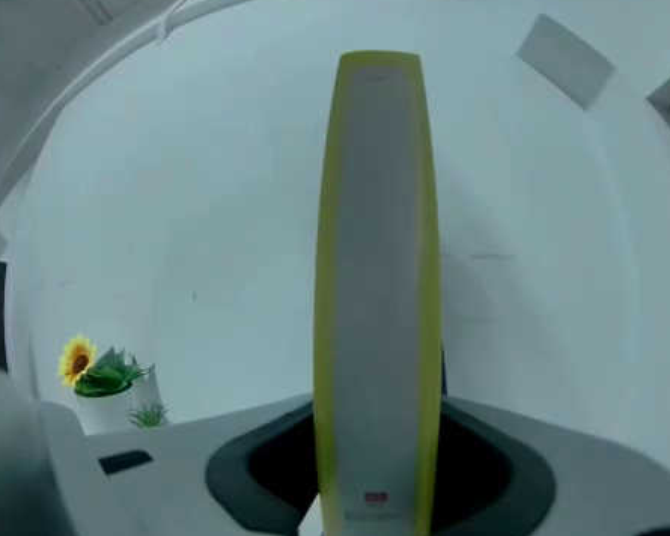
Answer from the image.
The picture puts the folder at pixel 380,310 at a depth of 8.0 cm.
Seen from the camera, of the spot at pixel 335,339 and the spot at pixel 169,291 the further one is the spot at pixel 169,291.
The depth at the spot at pixel 530,106 is 32.7 cm.
Of the two, the spot at pixel 371,419 and the spot at pixel 202,134, the farther is the spot at pixel 202,134.
Between the folder at pixel 380,310 and the spot at pixel 530,106, the distance is 59.8 cm.
